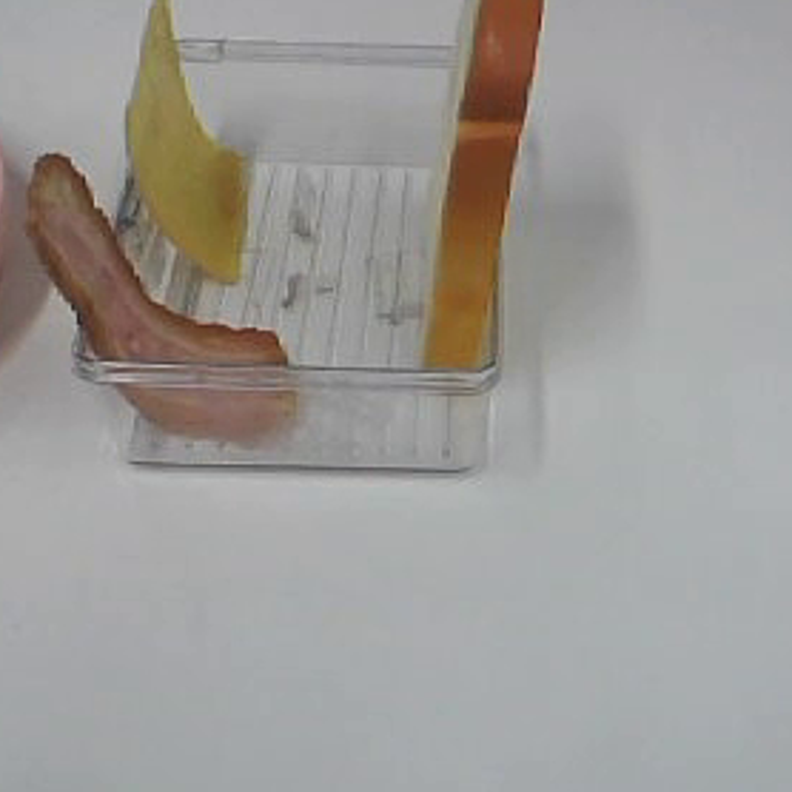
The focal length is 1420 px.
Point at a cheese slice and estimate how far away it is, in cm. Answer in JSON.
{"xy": [499, 18], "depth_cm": 42.0}
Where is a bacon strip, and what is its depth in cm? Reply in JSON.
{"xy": [135, 329], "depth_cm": 45.2}
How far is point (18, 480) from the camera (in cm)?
46.6
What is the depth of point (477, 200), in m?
0.435
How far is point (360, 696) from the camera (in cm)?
41.4
